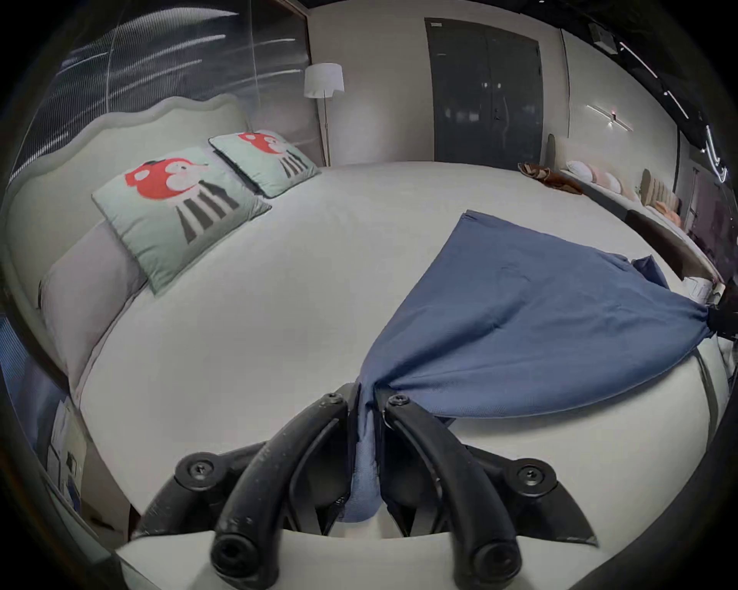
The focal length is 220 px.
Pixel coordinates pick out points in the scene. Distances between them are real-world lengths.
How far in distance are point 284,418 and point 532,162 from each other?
3392mm

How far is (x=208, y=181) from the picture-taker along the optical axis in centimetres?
42.1

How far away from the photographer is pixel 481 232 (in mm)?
335

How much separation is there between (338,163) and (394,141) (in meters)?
0.757

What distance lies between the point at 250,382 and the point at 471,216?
447 mm

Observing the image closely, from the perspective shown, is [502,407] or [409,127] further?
[409,127]

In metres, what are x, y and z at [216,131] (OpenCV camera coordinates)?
(-0.811, -0.861, 0.747)

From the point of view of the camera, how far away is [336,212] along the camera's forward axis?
482mm

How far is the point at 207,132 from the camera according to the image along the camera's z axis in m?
0.696

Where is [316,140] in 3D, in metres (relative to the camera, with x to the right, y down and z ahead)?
(-0.617, -1.799, 2.099)

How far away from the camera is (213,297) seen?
0.930ft

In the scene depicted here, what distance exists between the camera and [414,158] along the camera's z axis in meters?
2.306

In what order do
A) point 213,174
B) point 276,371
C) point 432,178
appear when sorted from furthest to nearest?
point 432,178
point 213,174
point 276,371

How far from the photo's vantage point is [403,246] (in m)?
0.332

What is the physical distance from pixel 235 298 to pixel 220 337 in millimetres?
72

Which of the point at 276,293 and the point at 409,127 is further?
the point at 409,127

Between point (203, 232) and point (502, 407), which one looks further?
point (203, 232)

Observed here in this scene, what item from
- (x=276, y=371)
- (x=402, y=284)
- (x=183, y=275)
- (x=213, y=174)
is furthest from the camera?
(x=213, y=174)

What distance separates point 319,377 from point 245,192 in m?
0.580

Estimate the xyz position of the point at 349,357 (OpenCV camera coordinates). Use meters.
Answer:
(-0.018, 0.057, 0.192)

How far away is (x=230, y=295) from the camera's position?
28.2 centimetres

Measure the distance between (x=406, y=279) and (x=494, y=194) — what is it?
0.508 m

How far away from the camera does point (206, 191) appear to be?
1.334ft
